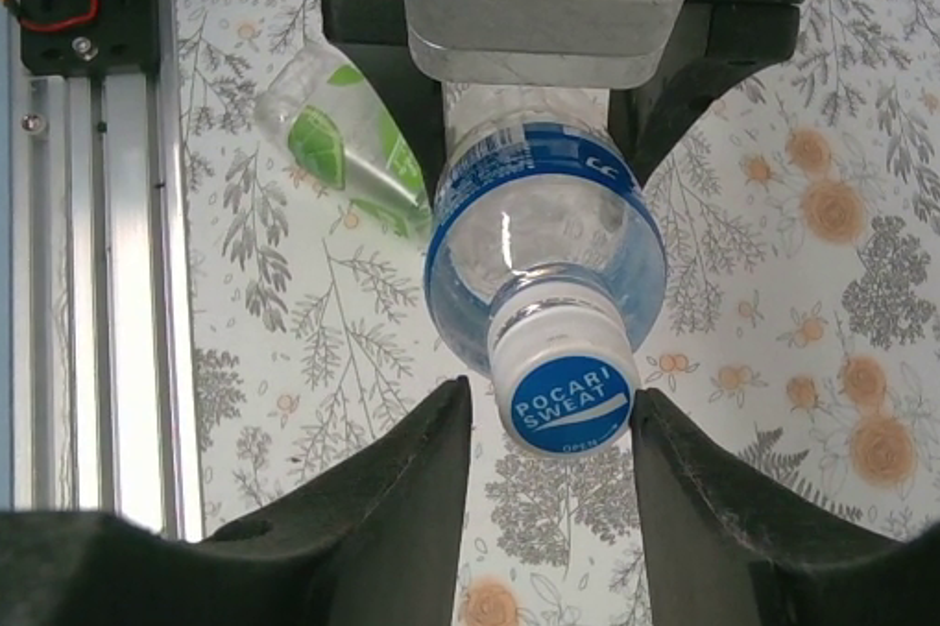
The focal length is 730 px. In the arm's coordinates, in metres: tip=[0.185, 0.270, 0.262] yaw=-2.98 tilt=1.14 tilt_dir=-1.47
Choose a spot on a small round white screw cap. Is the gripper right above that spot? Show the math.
Small round white screw cap: pixel (566, 396)
Spot straight below the gripper: (550, 402)
Gap right in the image ≈ 0.002 m
Gap up in the image ≈ 0.001 m
Image right, in the arm's axes = (cos(yaw), sin(yaw)) = (cos(-2.98), sin(-2.98)) = (-0.987, -0.161)
Image up, in the arm's axes = (-sin(yaw), cos(yaw)) = (0.161, -0.987)
Move = gap right · image right + gap up · image up = 0.002 · (-0.987, -0.161) + 0.001 · (0.161, -0.987) = (-0.002, -0.001) m
New position = tip + move = (0.185, 0.270) + (-0.002, -0.001) = (0.183, 0.269) m
Distance to move = √((-0.002)² + (-0.001)²) = 0.002 m
Lined up (within 0.02 m)? 0.002 < 0.02, so yes
